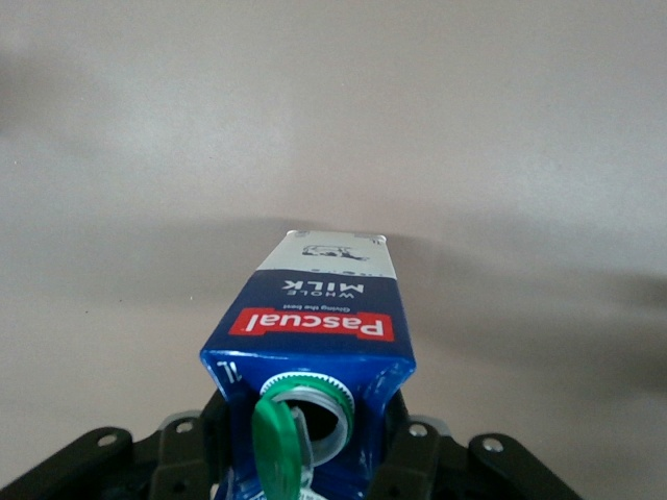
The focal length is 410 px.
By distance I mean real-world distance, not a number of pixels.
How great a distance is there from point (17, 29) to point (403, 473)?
0.48 metres

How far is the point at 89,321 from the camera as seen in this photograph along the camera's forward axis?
417mm

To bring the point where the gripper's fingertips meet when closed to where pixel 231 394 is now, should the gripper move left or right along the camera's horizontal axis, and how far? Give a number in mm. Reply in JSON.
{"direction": "left", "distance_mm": 24}

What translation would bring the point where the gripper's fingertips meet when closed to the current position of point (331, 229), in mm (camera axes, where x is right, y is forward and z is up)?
(6, 228, 86)

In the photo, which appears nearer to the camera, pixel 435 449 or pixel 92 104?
pixel 435 449

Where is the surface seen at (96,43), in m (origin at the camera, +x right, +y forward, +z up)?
(-0.220, 0.366, 0.193)

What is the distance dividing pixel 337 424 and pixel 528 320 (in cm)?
33.7

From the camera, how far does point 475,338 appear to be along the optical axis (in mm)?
409

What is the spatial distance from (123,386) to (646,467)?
568mm

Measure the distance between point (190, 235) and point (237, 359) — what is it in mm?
299

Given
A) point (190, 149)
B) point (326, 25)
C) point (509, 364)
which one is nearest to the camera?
point (326, 25)

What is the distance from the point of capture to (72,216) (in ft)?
1.30

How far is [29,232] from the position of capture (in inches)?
15.79

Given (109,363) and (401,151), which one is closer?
(401,151)

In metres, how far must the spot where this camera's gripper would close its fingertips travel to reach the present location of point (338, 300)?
0.04

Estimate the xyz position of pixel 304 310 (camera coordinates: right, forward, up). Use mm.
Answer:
(-12, 154, -21)

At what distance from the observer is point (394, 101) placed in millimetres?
368

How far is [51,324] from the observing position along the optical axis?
41.9 centimetres

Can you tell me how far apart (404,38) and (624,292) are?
32.4 cm

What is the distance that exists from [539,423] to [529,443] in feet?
0.08

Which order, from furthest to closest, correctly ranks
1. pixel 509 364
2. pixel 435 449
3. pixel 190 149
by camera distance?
pixel 509 364 > pixel 190 149 > pixel 435 449

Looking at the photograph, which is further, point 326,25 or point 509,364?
point 509,364

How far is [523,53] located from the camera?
358mm

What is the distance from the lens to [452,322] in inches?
16.01

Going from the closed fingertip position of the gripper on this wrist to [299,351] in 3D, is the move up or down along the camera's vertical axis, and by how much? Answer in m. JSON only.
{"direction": "up", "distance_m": 0.032}

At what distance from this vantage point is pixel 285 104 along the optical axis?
371 millimetres

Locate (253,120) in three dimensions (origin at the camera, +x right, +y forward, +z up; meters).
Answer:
(-0.077, 0.375, 0.125)
